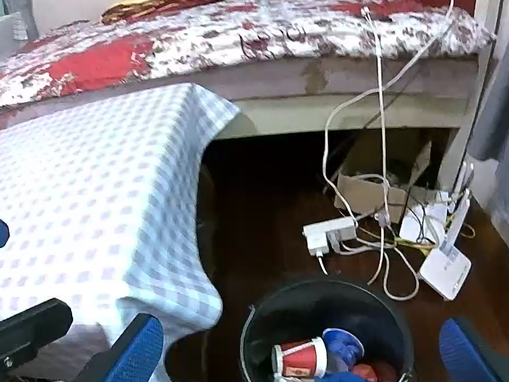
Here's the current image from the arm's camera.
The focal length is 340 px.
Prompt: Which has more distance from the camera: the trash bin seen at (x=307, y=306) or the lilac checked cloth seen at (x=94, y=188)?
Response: The trash bin.

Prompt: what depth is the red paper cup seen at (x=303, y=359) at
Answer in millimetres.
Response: 529 millimetres.

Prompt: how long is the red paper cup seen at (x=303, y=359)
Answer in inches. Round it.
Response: 4 inches.

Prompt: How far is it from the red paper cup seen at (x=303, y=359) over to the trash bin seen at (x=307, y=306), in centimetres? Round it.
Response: 9 centimetres.

